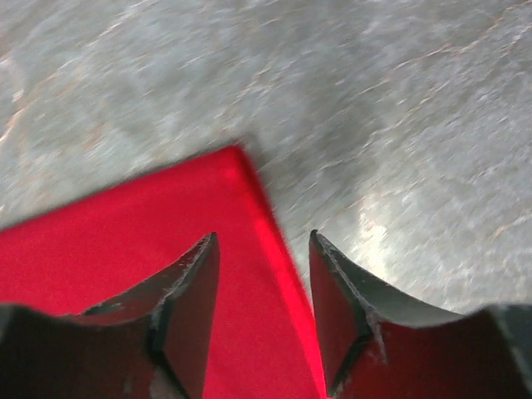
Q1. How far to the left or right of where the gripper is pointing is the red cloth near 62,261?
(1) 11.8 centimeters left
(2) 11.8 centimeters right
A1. 1

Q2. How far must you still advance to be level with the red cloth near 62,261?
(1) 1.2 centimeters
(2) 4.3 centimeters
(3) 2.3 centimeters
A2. 3

